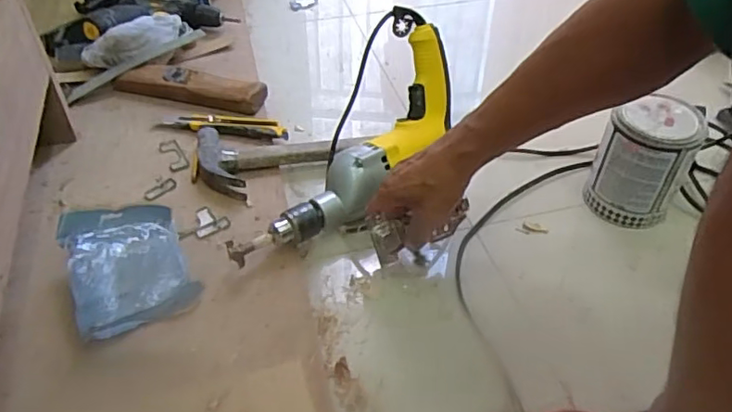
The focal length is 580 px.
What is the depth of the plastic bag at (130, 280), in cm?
62.1
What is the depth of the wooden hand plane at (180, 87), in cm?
88.4
